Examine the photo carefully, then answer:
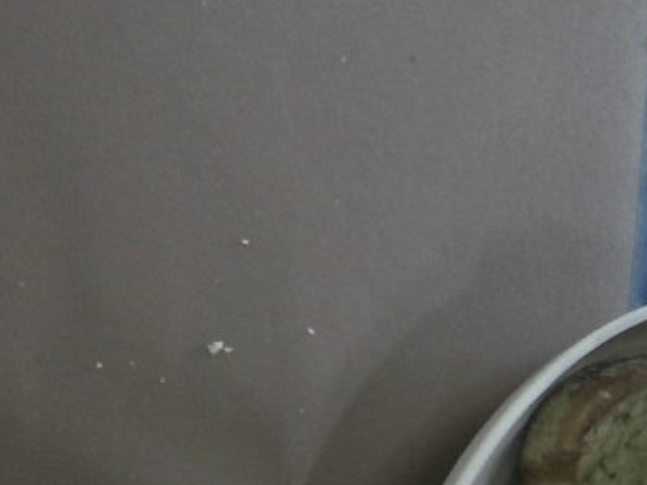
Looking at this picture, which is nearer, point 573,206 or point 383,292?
point 383,292

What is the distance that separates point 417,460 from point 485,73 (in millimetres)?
99

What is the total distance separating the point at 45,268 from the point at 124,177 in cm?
2.4

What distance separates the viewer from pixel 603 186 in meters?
0.212

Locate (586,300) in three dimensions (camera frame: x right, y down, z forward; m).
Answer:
(0.072, 0.016, 0.207)

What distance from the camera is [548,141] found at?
205 mm

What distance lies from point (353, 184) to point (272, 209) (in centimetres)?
2.1

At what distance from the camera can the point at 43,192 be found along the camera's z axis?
15.5cm

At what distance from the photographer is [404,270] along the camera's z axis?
18.6 cm

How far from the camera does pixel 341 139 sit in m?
0.182

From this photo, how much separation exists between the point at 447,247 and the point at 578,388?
46 mm

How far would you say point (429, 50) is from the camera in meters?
0.192

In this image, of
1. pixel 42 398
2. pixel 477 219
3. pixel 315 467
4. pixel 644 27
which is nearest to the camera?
pixel 42 398

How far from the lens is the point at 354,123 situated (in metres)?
0.183

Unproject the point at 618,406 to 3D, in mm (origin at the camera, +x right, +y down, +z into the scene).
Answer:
(66, 37, 169)

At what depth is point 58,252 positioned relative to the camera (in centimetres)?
15.6

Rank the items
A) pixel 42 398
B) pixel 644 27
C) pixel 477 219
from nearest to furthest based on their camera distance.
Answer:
pixel 42 398 < pixel 477 219 < pixel 644 27

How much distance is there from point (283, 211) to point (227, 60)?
35 mm

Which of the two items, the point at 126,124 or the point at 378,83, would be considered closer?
the point at 126,124

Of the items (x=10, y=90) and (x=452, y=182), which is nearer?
(x=10, y=90)

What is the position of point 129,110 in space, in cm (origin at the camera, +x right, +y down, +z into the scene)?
(-4.0, -2.7, 16.3)

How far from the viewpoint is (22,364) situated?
152 millimetres
